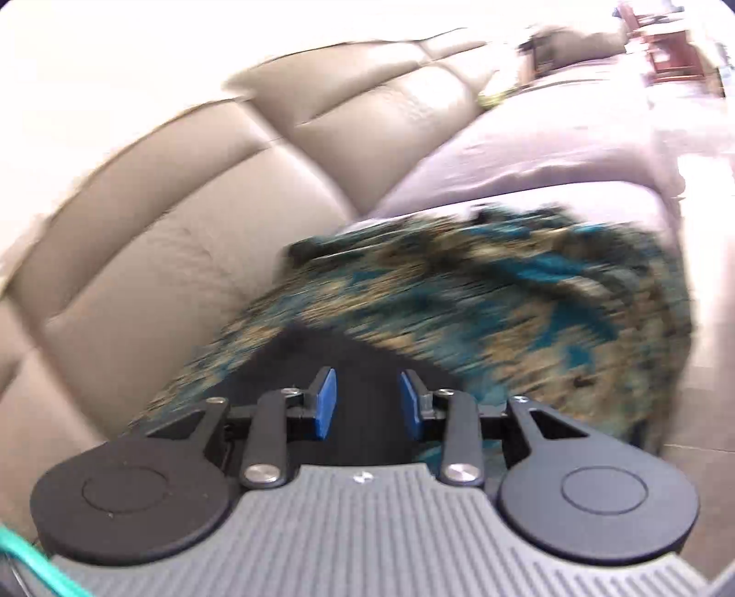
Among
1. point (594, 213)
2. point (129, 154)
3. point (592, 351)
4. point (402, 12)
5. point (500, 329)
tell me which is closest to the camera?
point (592, 351)

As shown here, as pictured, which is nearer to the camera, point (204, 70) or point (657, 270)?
point (657, 270)

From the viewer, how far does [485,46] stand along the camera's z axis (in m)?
1.152

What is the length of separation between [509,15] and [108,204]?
77.84 inches

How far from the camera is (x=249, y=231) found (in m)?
0.574

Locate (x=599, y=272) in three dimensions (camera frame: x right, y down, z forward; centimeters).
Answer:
(15.8, -1.4, 19.1)

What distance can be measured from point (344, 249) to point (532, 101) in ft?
2.206

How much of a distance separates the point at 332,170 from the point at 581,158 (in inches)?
19.84

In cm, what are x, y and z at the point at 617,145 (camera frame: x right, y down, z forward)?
(35.5, -20.8, 35.1)

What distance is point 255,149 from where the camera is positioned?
63.9 centimetres

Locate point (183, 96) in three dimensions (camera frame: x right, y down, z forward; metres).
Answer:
(-0.413, -0.454, 0.615)

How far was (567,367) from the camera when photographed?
0.167 meters

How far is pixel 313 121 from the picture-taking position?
2.366ft

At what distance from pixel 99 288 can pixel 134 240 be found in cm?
10.6

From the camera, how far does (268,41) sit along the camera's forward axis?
2.405 ft

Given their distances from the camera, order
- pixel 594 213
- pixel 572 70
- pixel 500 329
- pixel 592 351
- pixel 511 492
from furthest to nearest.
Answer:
pixel 572 70
pixel 594 213
pixel 500 329
pixel 592 351
pixel 511 492

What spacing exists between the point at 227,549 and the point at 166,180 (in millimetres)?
657

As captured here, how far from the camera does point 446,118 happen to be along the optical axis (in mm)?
867

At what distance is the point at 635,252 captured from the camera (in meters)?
0.185

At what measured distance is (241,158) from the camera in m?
0.621

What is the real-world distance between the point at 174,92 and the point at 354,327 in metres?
0.723

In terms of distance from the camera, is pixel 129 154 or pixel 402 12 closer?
pixel 129 154

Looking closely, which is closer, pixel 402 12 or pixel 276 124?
pixel 276 124
